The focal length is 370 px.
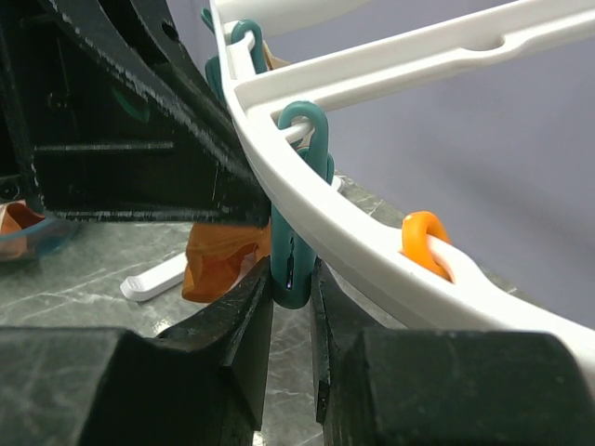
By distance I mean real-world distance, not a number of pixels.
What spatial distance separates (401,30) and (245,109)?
0.470 metres

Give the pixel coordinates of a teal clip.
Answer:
(296, 244)

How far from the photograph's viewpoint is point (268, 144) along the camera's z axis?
9.0 centimetres

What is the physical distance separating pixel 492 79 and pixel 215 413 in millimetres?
476

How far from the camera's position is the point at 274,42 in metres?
0.662

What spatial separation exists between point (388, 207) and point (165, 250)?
14.29 inches

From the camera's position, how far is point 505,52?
0.347 ft

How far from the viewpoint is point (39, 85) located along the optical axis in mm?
117

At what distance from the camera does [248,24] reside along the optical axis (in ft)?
0.452

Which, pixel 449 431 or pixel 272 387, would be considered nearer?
pixel 449 431

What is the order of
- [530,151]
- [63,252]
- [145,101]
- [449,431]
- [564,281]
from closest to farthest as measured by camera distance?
[449,431] → [145,101] → [530,151] → [564,281] → [63,252]

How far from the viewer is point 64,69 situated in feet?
0.390

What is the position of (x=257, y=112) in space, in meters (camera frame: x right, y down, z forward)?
(-0.013, -0.029, 0.098)

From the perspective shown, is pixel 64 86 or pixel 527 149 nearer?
pixel 64 86

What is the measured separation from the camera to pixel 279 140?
0.090m

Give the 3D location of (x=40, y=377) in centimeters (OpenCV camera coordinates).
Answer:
(-2.3, 1.4, 3.1)

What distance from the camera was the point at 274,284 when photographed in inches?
5.02

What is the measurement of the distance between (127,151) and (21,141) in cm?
3.6
